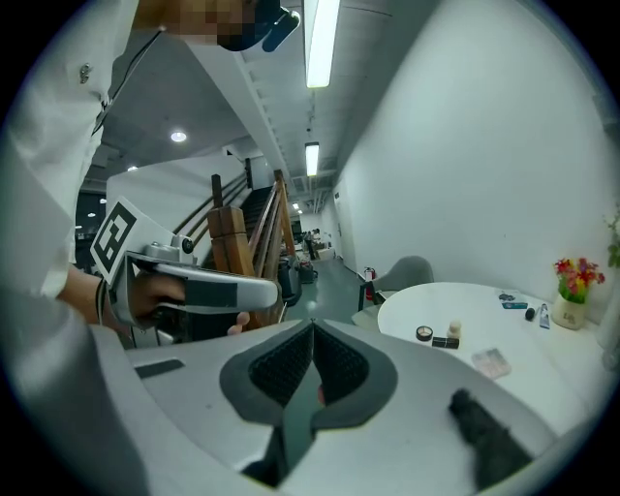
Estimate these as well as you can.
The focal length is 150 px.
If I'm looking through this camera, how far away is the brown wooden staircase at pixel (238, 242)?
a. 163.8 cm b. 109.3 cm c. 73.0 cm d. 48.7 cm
c. 73.0 cm
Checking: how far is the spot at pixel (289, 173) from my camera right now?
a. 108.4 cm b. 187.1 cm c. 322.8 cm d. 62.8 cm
c. 322.8 cm
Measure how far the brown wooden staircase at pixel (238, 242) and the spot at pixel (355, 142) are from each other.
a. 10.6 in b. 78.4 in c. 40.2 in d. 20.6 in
b. 78.4 in
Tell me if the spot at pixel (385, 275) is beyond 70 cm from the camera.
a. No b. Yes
b. Yes
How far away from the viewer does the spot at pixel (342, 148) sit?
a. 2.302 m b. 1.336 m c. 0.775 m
a. 2.302 m
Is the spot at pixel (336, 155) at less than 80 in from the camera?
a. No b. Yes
a. No
